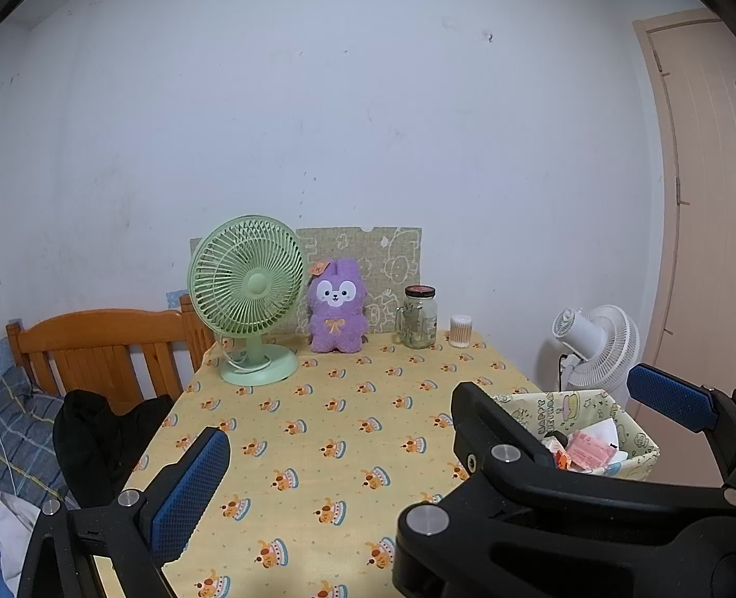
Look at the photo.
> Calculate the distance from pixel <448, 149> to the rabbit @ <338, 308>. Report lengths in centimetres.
About 49.8cm, straight-line.
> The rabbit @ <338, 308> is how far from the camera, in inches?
Roughly 28.5in.
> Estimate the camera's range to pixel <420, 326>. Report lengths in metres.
The camera is 0.748m from pixel <420, 326>.
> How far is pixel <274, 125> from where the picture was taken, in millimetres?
Roughly 688mm from the viewpoint.
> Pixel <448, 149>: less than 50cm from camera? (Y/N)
N
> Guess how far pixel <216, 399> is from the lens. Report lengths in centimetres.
That's 53.2cm.
